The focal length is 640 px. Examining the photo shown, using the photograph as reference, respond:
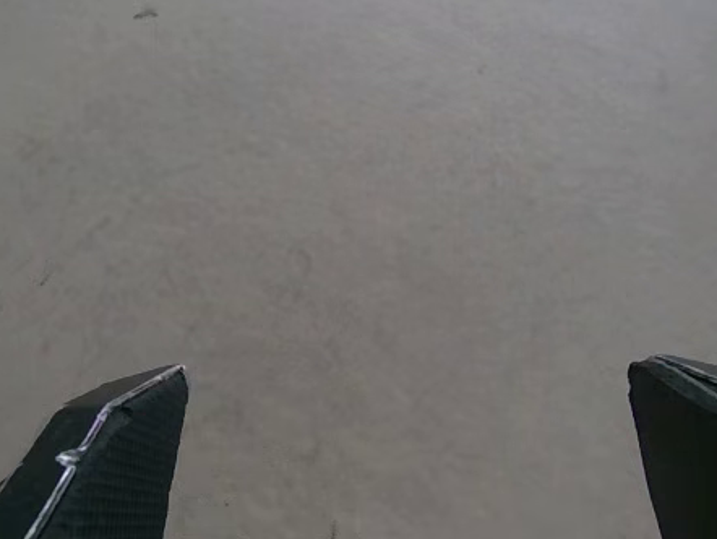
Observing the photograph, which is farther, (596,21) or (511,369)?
(596,21)

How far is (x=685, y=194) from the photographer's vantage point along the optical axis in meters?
0.203

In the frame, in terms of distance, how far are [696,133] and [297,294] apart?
145 mm

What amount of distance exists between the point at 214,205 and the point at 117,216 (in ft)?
0.099

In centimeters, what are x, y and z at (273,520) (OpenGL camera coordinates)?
(-2.0, -6.1, -15.0)

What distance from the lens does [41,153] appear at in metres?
0.212

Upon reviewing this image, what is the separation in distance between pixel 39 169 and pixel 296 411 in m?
0.120

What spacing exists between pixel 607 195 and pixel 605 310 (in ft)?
0.139

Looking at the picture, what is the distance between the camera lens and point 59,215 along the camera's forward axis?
199mm

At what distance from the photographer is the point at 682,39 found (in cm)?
24.1

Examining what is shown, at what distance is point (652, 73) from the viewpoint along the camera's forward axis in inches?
9.13

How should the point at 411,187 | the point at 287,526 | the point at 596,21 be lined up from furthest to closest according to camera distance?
the point at 596,21 > the point at 411,187 > the point at 287,526

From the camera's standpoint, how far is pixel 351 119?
219 millimetres

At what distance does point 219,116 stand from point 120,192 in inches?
1.69

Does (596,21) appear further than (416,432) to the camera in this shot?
Yes

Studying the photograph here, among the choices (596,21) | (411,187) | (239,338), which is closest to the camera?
(239,338)

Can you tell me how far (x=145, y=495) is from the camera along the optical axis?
81 millimetres

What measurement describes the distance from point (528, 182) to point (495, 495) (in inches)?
3.97

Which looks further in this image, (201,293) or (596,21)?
(596,21)

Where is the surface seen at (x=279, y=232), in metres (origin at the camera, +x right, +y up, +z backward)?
(-0.024, 0.011, -0.196)

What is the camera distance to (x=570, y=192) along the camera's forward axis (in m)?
0.203

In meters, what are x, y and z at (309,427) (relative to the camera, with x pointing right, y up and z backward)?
(-0.013, -0.041, -0.163)

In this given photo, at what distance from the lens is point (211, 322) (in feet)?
0.590
